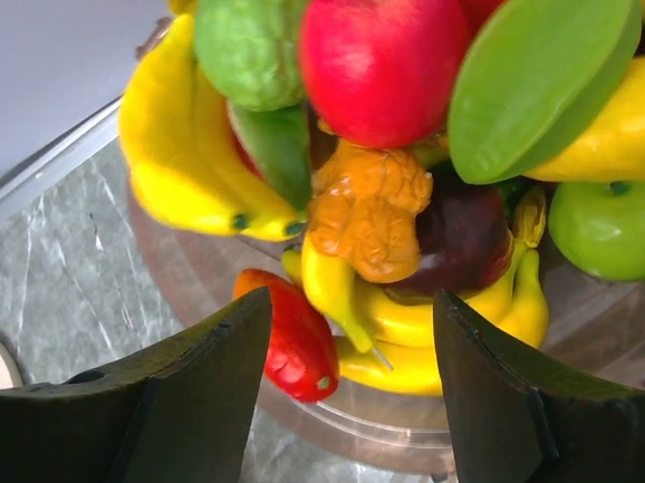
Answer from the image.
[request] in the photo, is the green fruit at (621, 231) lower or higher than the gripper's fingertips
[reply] higher
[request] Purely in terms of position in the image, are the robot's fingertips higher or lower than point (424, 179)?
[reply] lower
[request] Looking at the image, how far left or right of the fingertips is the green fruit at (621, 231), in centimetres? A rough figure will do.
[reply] right by 14 cm
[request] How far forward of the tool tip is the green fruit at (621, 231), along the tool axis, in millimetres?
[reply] 76 mm
